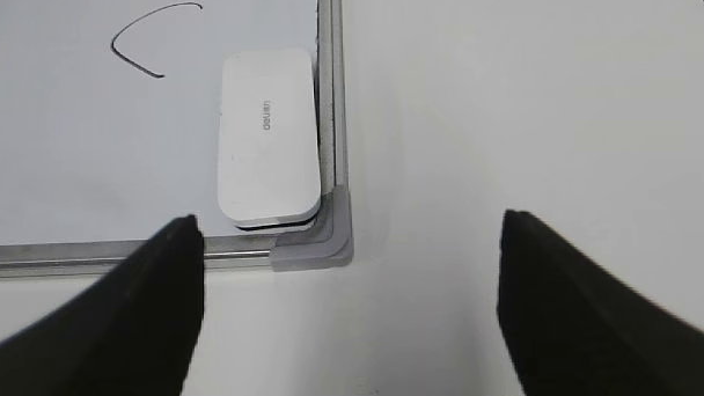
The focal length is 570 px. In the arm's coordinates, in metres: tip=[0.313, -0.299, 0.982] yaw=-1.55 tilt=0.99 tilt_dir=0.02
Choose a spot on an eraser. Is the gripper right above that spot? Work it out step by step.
Eraser: at (266, 134)
Going straight down, the gripper lands at: (347, 388)
Error right in the image ~ -0.049 m
Error up in the image ~ 0.149 m
Image right, in the arm's axes = (cos(yaw), sin(yaw)) = (cos(-1.55), sin(-1.55)) = (0.021, -1.000)
Image up, in the arm's axes = (-sin(yaw), cos(yaw)) = (1.000, 0.021)
Move = error right * image right + error up * image up = -0.049 * (0.021, -1.000) + 0.149 * (1.000, 0.021) = (0.148, 0.052) m
New position = tip + move = (0.313, -0.299) + (0.148, 0.052) = (0.461, -0.247) m
Distance to move = sqrt(0.148**2 + 0.052**2) = 0.157 m
Lined up (within 0.02 m)? 0.157 >= 0.02, so no
